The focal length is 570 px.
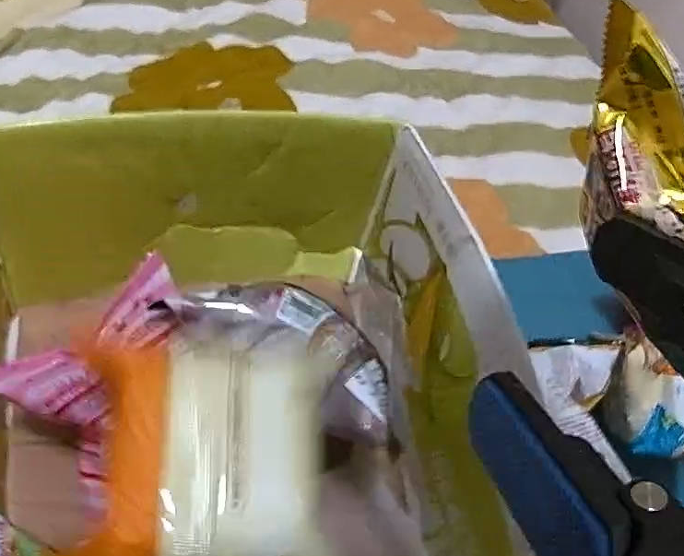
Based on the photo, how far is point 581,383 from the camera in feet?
1.097

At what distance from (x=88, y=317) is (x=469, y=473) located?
244mm

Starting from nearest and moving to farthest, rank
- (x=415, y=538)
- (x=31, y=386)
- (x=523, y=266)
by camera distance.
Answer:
(x=31, y=386)
(x=415, y=538)
(x=523, y=266)

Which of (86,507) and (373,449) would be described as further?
(373,449)

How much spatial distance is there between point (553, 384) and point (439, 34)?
881 mm

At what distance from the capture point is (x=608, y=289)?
482 mm

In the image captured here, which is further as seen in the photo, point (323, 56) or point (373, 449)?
point (323, 56)

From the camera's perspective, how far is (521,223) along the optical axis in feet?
2.589

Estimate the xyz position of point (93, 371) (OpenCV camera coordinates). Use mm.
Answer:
(-116, 46, 249)

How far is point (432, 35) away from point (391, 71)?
16.8 cm

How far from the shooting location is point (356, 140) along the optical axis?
1.092 ft

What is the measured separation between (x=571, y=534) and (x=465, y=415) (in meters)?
0.214

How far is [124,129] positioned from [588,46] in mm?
1429

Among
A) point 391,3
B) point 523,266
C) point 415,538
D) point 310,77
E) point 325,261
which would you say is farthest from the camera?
point 391,3

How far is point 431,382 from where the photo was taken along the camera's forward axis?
0.320 m

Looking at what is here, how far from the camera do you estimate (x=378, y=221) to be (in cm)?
36.7

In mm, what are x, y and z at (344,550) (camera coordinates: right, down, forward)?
(7, 148, 284)

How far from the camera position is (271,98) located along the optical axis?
810 millimetres

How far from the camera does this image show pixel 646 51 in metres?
0.149

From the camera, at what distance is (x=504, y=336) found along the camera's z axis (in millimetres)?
265

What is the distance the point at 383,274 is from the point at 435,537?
16.8 centimetres

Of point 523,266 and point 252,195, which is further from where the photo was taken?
point 523,266

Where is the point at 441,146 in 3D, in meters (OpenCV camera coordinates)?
(0.156, -0.198, 0.852)
